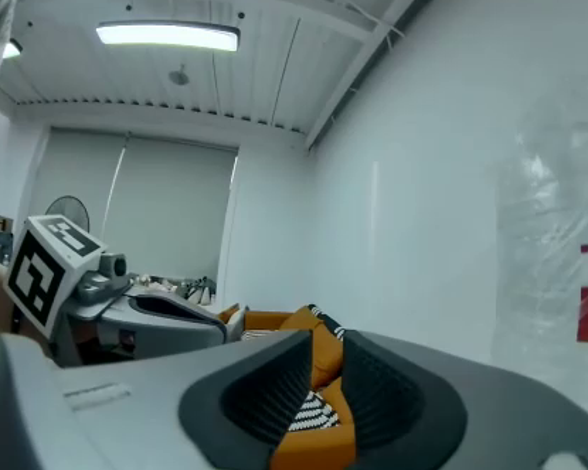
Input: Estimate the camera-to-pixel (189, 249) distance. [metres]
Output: 2.8 meters.
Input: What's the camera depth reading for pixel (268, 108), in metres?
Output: 2.4 meters.
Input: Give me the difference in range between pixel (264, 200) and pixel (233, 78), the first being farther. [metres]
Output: 0.8 meters.
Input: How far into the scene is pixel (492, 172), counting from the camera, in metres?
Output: 0.5 meters.
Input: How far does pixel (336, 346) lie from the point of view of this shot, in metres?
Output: 1.2 meters.
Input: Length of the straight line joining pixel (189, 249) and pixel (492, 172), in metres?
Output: 3.1 meters.
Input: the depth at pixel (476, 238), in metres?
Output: 0.6 meters.
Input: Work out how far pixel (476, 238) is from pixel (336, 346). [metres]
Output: 1.0 meters.
